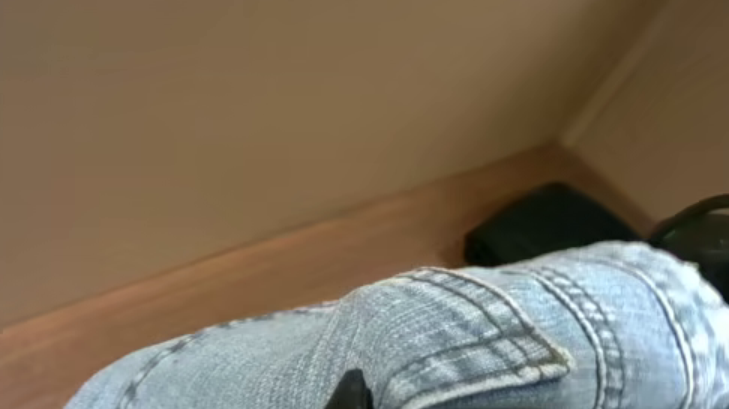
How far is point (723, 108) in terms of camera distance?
2.481ft

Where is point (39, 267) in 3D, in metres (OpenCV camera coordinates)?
(-0.323, 0.063, 0.496)

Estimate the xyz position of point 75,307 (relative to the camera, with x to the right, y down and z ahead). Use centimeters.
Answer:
(-32.1, 11.6, 55.1)

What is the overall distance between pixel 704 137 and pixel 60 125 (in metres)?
0.902

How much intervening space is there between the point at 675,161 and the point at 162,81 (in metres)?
0.831

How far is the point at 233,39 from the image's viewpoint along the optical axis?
0.437 m

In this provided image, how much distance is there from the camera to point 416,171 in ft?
2.531

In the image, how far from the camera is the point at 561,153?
95.8cm

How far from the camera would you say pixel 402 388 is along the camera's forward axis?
8.6cm

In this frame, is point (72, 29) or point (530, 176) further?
point (530, 176)

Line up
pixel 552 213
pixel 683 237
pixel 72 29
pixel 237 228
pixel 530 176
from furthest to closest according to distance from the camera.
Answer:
1. pixel 530 176
2. pixel 552 213
3. pixel 237 228
4. pixel 72 29
5. pixel 683 237

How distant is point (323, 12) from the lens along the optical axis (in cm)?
46.9

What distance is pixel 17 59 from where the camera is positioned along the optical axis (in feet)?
1.166

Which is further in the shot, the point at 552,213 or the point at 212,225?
the point at 552,213

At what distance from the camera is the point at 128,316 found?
55.5 cm

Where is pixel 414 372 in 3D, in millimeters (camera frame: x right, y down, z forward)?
(10, 32, 91)

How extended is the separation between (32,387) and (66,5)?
367 mm

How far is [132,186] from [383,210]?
0.365 m

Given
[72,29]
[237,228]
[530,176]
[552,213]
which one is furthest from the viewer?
[530,176]

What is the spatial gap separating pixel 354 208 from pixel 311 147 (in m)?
0.169

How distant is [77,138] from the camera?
422 millimetres

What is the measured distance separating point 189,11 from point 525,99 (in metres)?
0.569

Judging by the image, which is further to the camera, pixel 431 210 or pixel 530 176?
pixel 530 176
